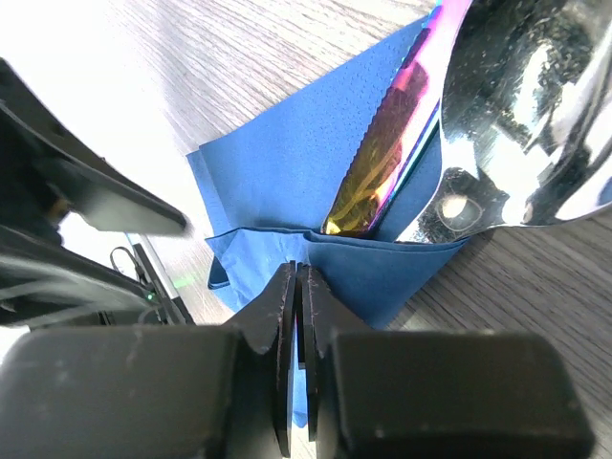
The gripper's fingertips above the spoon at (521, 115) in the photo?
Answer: No
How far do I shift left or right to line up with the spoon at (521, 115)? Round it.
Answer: Right: 0.04 metres
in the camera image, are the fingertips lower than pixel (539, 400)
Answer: No
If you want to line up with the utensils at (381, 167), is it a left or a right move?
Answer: Right
